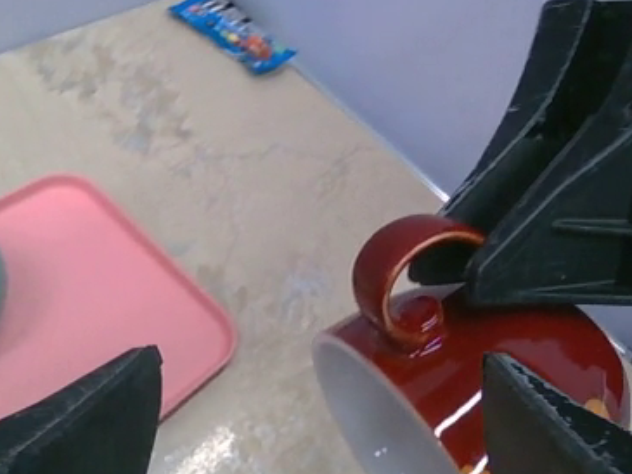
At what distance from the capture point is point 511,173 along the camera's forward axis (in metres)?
0.218

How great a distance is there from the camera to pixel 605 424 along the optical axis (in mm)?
97

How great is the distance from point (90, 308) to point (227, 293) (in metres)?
0.112

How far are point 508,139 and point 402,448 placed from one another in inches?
4.59

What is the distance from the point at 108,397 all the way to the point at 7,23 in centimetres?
61.9

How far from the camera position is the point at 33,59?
663mm

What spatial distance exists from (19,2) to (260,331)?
37.3 centimetres

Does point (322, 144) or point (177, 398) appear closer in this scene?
point (177, 398)

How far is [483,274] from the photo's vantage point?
0.619 feet

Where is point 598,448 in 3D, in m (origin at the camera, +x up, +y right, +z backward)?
(-0.028, 0.038, -0.087)

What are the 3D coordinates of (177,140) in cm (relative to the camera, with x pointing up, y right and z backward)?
(9.2, -13.3, -66.3)

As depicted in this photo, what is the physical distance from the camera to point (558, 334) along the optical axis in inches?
8.04

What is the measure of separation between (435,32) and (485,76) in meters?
0.073

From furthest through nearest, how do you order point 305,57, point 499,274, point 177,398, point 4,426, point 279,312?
point 305,57
point 279,312
point 177,398
point 499,274
point 4,426

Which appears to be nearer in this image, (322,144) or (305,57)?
(322,144)

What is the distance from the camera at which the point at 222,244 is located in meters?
0.609

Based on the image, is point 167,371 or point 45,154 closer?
point 167,371

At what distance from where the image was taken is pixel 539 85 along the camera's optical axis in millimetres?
233

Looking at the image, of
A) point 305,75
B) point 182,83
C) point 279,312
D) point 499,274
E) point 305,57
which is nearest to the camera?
point 499,274

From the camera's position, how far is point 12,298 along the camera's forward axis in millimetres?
513

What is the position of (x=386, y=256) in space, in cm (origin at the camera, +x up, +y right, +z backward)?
(-0.6, 2.0, -18.5)

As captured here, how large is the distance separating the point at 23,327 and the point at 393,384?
1.290 feet

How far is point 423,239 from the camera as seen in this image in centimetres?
18.5
